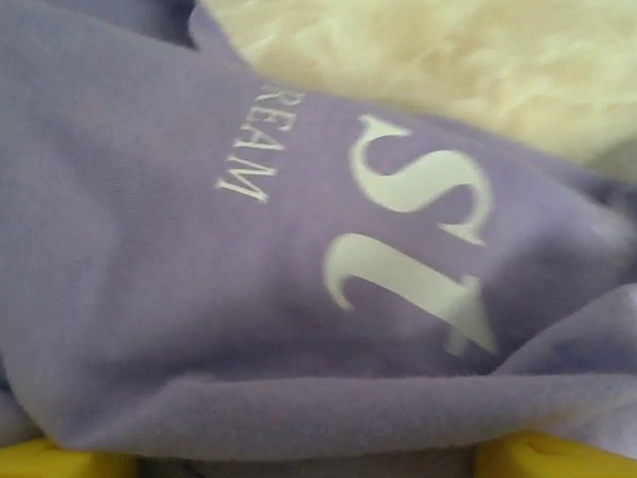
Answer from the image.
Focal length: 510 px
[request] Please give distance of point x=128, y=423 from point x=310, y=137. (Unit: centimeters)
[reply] I get 6.2 cm.
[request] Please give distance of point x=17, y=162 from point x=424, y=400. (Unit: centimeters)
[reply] I get 8.5 cm.
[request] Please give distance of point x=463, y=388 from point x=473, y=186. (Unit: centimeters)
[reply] I get 5.1 cm.
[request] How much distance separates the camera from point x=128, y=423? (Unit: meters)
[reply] Estimated at 0.075 m.
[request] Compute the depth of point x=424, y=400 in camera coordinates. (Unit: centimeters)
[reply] I'd say 7.4 cm.
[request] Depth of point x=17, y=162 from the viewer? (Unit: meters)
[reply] It's 0.094 m away.
